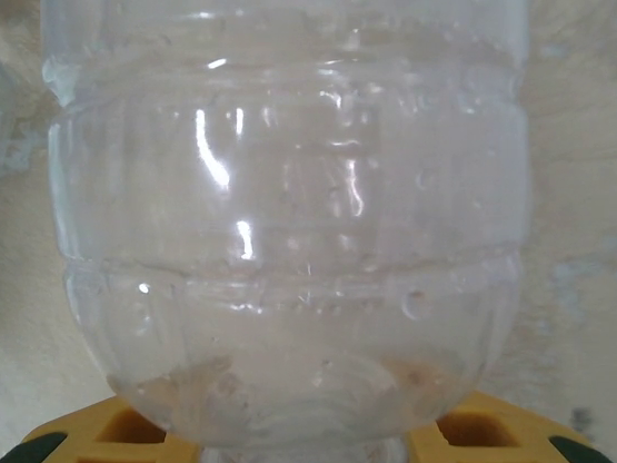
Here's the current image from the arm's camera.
The spot at pixel [571, 376] lies at roughly 215 millimeters from the camera.
Relative to the camera, the spot at pixel [530, 426] sits at a depth of 66 millimeters.
The vector from the spot at pixel [571, 376] to the spot at pixel [58, 386] has a length of 228 millimeters.
In this image, the depth of the spot at pixel [72, 405] is roughly 159 millimeters.
